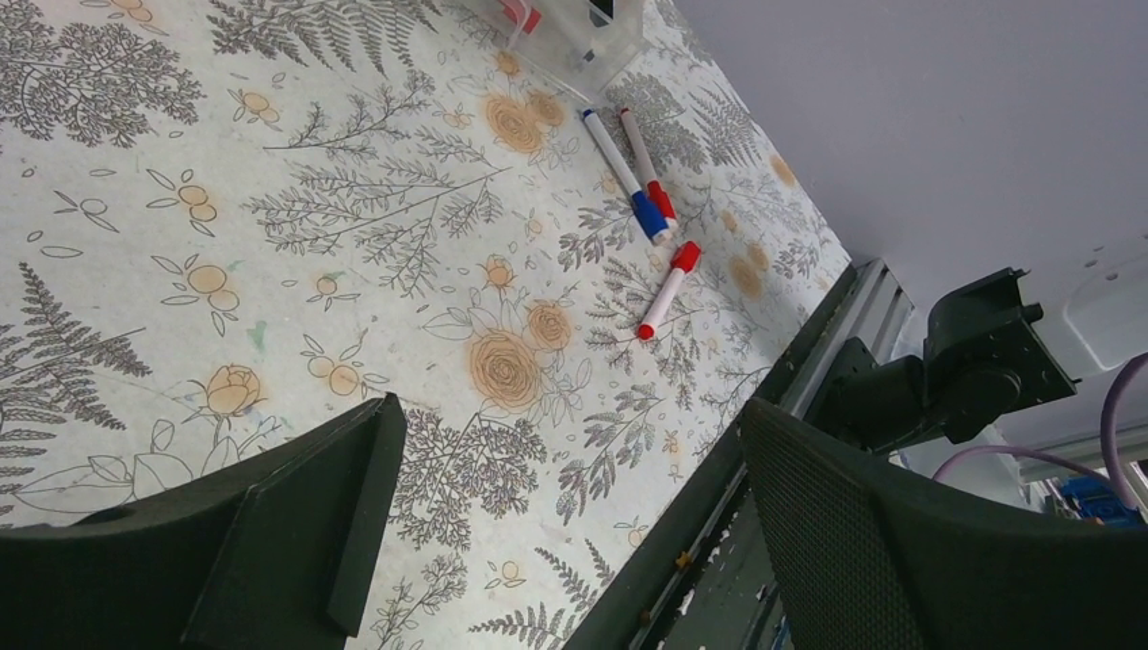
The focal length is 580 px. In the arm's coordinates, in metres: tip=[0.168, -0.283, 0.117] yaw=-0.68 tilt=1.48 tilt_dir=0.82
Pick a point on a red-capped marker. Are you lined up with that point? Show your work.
Red-capped marker: at (682, 263)
Spot straight below the gripper: (398, 505)
Gap right in the picture: about 0.166 m
Gap up in the picture: about 0.195 m
Picture right, in the arm's axes = (cos(yaw), sin(yaw)) = (cos(-0.68), sin(-0.68)) = (0.778, -0.629)
Picture up, in the arm's axes = (-sin(yaw), cos(yaw)) = (0.629, 0.778)
Move = gap right * picture right + gap up * picture up = 0.166 * (0.778, -0.629) + 0.195 * (0.629, 0.778) = (0.252, 0.047) m
New position = tip + move = (0.168, -0.283) + (0.252, 0.047) = (0.420, -0.236) m
Length of the move = sqrt(0.252^2 + 0.047^2) = 0.256 m
Lined up (within 0.02 m)? 0.256 >= 0.02, so no
